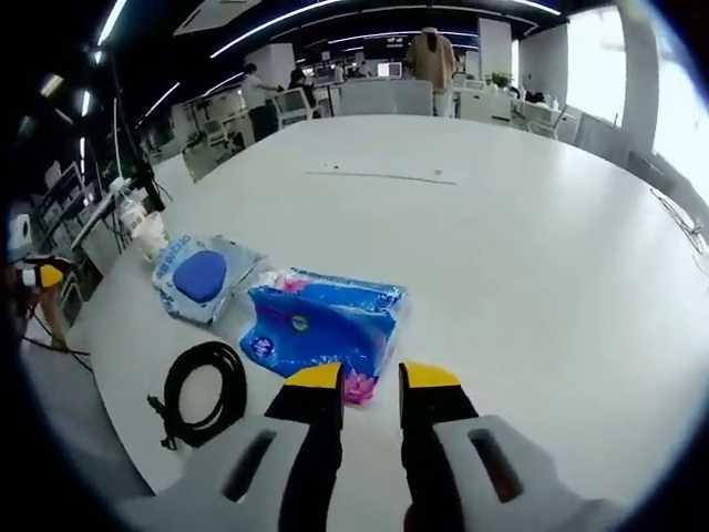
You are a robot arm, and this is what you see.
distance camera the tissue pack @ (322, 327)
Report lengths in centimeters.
17 centimeters.

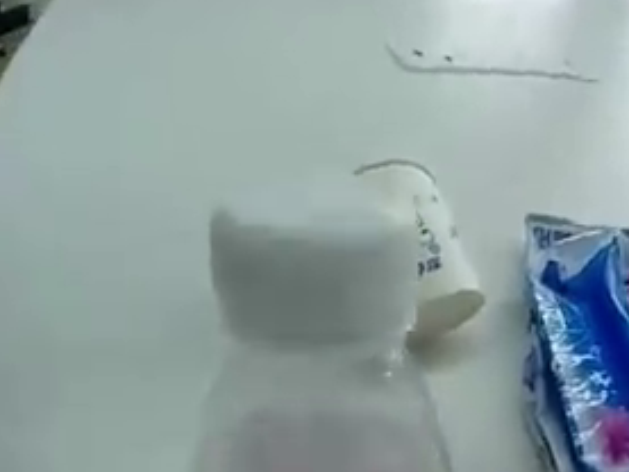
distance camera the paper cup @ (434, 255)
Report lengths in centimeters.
22 centimeters.

